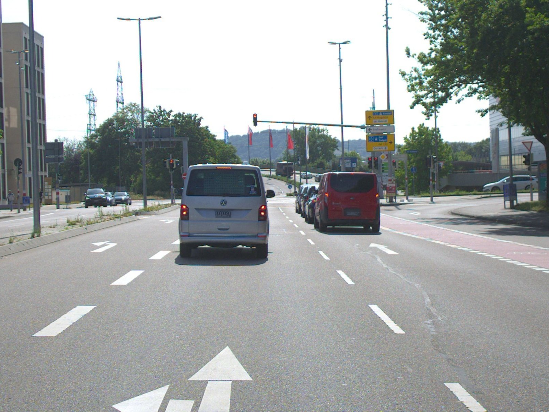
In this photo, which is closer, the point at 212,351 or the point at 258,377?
the point at 258,377

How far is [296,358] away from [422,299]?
5725 mm

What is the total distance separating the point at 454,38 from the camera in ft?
192

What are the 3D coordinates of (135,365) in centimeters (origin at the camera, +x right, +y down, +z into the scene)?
(-116, 132, 977)

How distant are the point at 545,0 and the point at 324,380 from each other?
38499 mm

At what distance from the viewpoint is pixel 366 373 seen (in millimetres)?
9550

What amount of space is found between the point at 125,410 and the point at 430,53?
52.5 meters

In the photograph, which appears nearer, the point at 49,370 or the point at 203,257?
the point at 49,370

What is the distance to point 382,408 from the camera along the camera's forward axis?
8.02 m

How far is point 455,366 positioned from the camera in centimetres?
990

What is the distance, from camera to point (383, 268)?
21223mm

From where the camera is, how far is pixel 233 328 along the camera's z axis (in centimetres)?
1255

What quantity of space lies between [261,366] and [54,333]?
2888mm

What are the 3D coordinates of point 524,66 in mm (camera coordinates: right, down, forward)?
(10108, -5621, 47660)

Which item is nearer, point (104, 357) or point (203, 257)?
point (104, 357)

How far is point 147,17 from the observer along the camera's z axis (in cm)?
6208

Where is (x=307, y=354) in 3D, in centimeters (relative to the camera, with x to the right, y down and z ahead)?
(29, 132, 1049)

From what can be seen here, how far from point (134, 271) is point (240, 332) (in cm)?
778

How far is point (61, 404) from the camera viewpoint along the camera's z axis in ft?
26.5

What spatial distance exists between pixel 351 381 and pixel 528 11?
36.1 meters

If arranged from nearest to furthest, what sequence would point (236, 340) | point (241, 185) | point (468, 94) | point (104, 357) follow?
1. point (104, 357)
2. point (236, 340)
3. point (241, 185)
4. point (468, 94)

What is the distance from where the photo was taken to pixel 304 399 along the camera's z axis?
8307mm

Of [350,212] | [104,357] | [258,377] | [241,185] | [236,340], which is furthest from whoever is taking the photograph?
[350,212]
